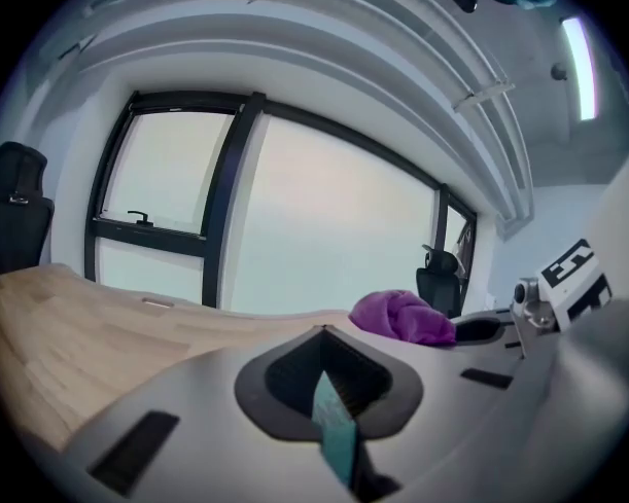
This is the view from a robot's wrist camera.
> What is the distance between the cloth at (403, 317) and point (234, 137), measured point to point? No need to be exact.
Point (234, 137) lies at a distance from the cloth at (403, 317) of about 0.92 meters.
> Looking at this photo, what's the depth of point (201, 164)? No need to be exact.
The depth of point (201, 164) is 0.65 meters.
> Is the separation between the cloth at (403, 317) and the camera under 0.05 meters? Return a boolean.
False
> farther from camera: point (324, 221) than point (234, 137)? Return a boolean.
True
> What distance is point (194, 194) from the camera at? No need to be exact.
Point (194, 194) sits 0.66 meters from the camera.
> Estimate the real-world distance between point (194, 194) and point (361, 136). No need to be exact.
As the crow flies, point (194, 194) to point (361, 136) is 1.06 meters.
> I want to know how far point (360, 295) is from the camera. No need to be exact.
The depth of point (360, 295) is 1.02 meters.
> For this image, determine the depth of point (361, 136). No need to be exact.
The z-distance from the camera to point (361, 136) is 0.86 meters.
